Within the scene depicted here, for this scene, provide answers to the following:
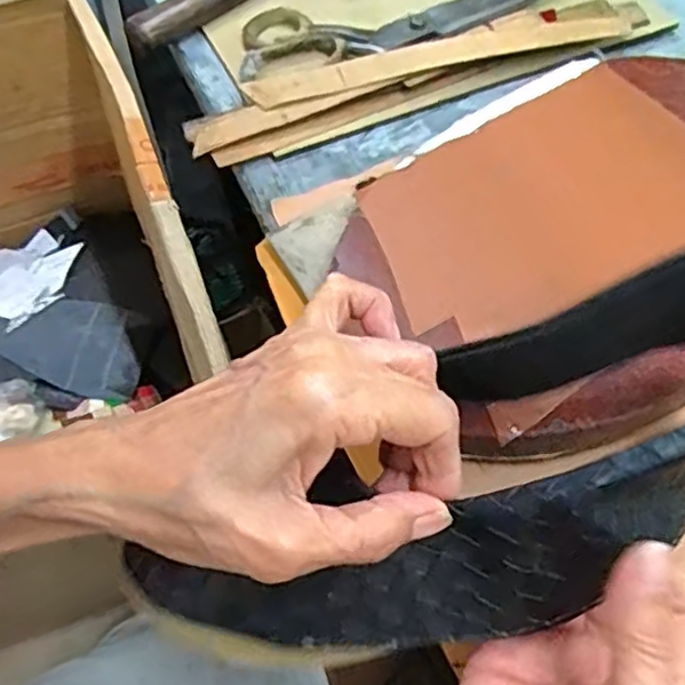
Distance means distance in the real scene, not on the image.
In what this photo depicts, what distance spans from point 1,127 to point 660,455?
0.569m

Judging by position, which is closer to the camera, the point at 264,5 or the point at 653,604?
the point at 653,604

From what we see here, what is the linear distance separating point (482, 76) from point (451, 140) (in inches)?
3.27

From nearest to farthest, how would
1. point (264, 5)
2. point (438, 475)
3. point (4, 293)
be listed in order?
point (438, 475), point (264, 5), point (4, 293)

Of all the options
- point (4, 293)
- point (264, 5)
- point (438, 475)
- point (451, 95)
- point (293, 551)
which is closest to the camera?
point (293, 551)

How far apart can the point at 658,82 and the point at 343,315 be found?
11.82 inches

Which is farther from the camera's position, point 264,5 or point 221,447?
point 264,5

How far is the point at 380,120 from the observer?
18.62 inches

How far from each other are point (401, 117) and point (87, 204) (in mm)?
345

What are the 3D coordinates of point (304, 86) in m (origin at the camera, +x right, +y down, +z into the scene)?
(-0.023, -0.162, 0.476)

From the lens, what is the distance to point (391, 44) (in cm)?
49.3

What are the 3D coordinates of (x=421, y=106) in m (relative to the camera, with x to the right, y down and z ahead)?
(0.052, -0.151, 0.478)

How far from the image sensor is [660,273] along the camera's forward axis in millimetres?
250

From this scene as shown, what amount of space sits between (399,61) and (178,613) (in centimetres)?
36.8

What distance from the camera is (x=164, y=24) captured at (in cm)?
51.4

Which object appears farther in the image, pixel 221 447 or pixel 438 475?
pixel 438 475

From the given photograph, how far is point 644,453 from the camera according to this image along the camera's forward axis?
21.3cm

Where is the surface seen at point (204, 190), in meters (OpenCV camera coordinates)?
(-0.187, -0.206, 1.025)

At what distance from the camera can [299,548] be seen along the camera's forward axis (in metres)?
0.201

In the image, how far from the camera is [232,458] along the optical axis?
0.202 m

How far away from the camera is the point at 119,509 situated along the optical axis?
8.24 inches

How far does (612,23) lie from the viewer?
1.594 feet

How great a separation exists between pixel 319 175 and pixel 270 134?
0.040 m
